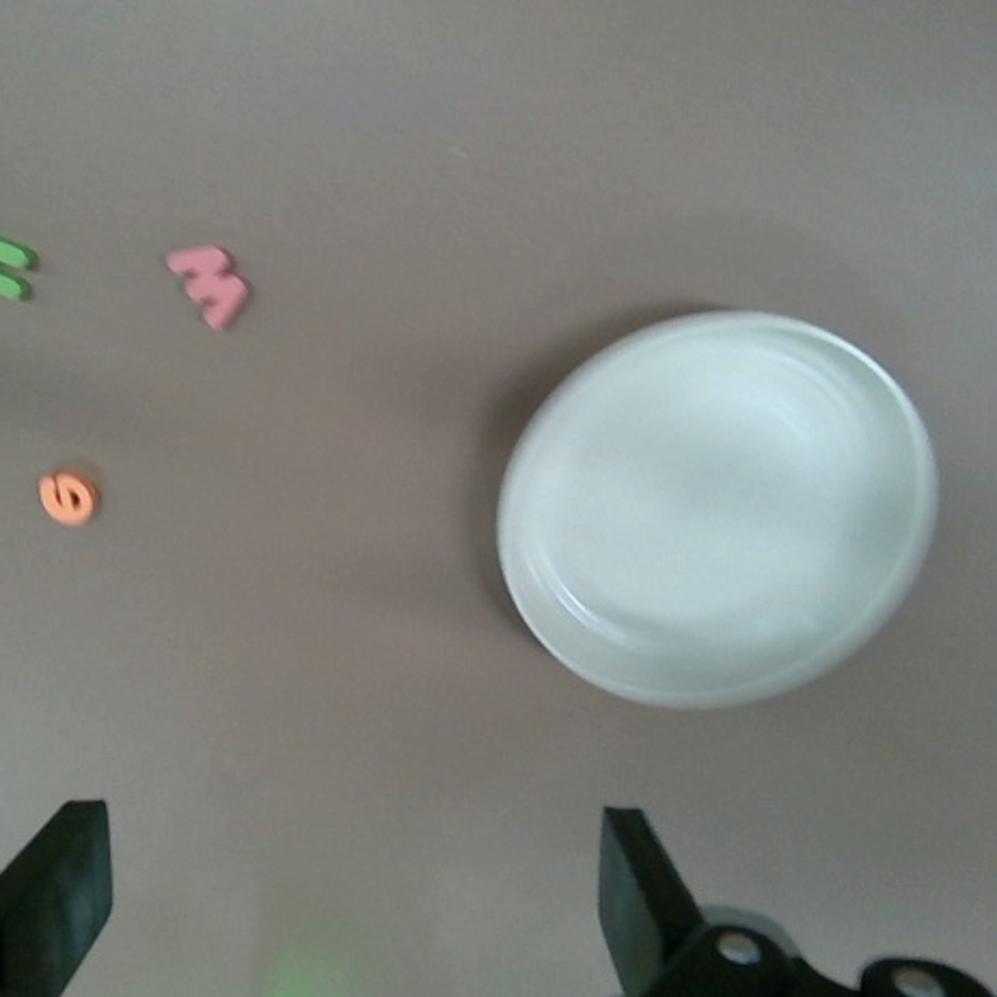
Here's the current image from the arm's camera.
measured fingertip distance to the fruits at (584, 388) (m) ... Not in view
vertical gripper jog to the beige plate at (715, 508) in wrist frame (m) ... up 0.038
